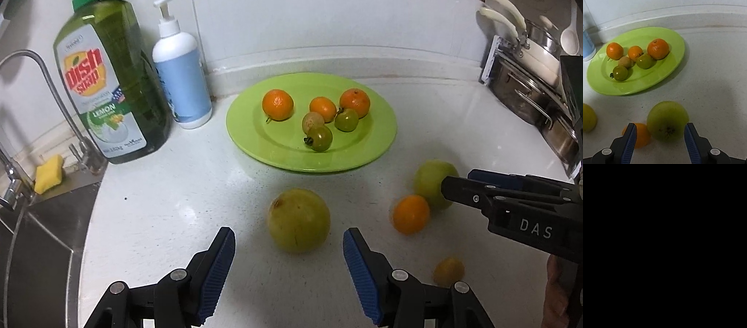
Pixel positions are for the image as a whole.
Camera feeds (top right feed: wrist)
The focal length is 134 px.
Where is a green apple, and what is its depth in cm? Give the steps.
Position in the image: (667, 120)
Opposite edges: (658, 141), (675, 101)
Apparent span = sqrt((675 - 658)^2 + (141 - 101)^2) = 43 px
Real span ≈ 4.9 cm
Depth = focal length * real span / apparent span = 134 * 4.9 / 43 = 15.3 cm
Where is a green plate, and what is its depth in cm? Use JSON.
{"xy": [671, 63], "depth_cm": 23.1}
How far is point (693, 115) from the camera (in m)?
0.183
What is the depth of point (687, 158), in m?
0.147
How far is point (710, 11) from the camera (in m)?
0.291
